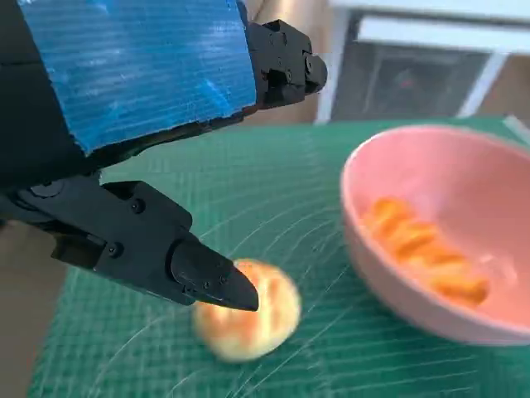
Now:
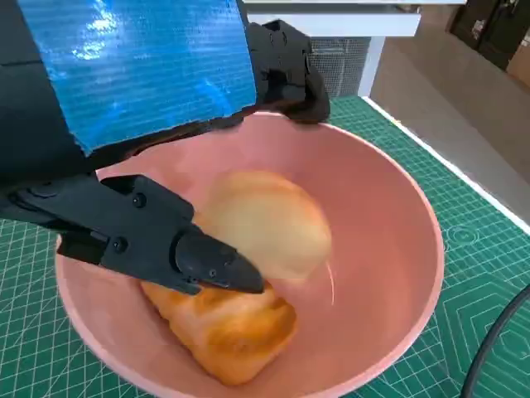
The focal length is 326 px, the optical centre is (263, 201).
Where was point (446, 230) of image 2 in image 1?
out of view
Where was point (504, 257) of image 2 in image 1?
out of view
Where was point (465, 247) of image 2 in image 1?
out of view
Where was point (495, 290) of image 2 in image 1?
out of view
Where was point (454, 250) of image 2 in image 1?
out of view
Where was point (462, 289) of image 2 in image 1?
out of view
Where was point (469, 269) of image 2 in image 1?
out of view
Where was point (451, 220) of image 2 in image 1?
out of view
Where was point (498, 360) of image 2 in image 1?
out of view
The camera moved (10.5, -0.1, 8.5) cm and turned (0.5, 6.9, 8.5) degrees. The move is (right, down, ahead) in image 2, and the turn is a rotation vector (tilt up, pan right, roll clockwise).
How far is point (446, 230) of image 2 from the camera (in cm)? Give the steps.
In image 1: out of view, so can't triangulate
Depth ≈ 30.0 cm
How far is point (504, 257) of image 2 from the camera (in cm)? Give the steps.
In image 1: out of view, so can't triangulate
Depth ≈ 28.1 cm
